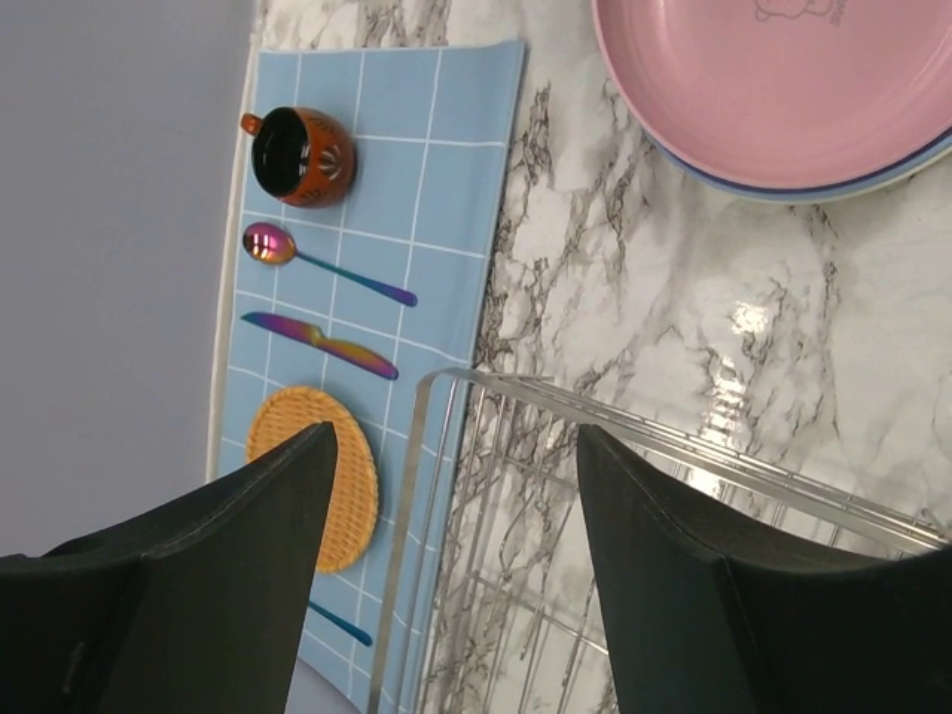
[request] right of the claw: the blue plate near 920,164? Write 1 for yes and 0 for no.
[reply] 1
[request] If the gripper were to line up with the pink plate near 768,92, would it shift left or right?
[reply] right
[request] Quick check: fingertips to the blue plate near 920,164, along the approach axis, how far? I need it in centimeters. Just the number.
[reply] 17.3
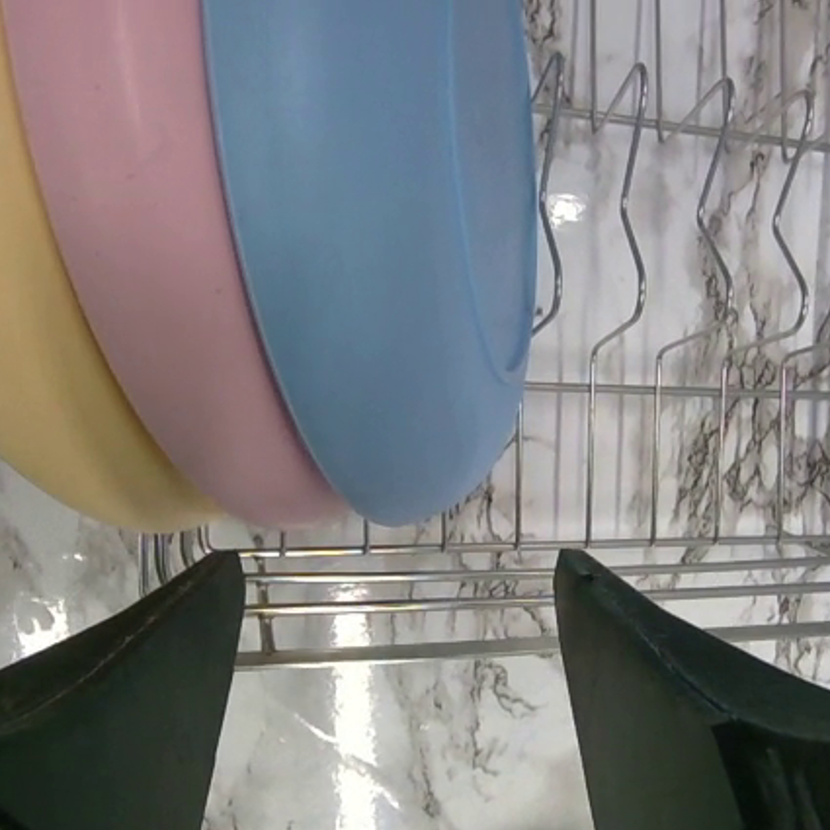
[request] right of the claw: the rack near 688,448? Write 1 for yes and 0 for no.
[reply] 1
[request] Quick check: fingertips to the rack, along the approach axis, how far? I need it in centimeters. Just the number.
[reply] 14.5
